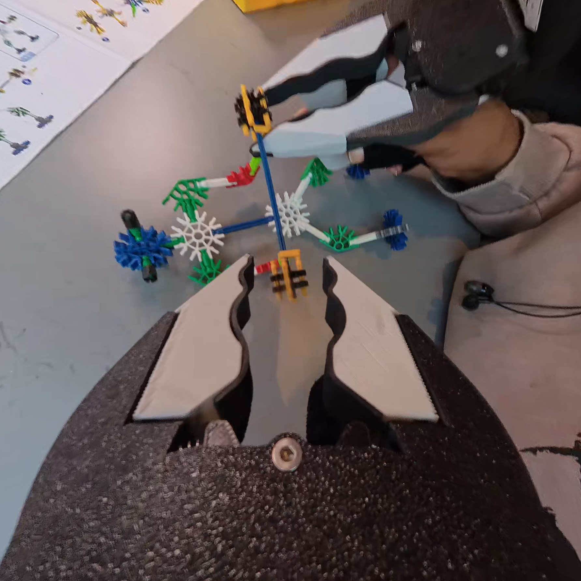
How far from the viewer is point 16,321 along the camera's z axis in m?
0.177

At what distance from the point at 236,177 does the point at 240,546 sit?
20.4 centimetres

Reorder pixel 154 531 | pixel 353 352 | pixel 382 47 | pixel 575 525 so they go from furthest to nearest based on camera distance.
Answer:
pixel 382 47, pixel 575 525, pixel 353 352, pixel 154 531

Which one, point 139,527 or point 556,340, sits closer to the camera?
point 139,527

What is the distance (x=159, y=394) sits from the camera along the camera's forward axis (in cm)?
6.7

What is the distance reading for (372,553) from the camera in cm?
4.1

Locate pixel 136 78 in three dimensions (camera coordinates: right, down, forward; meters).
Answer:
(-0.148, -0.203, 0.250)

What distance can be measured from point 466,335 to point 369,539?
0.727ft

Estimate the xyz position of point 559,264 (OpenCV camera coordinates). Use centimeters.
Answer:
(19.6, -1.9, 19.1)

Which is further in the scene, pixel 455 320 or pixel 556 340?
pixel 455 320

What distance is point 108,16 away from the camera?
0.860 ft

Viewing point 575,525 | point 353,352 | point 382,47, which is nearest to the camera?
point 353,352

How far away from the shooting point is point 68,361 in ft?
0.581

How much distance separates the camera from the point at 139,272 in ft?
0.663

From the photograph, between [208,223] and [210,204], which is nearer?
[208,223]

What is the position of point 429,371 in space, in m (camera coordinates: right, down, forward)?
(0.039, 0.022, 0.074)

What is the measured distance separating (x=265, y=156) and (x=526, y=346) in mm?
221

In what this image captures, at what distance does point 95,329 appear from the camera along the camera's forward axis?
0.609 ft

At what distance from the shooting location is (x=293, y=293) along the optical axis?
171 millimetres

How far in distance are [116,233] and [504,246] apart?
0.327 meters

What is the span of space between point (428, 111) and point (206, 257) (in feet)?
0.562

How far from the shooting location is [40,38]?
0.784ft

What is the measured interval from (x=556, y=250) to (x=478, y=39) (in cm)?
15.5
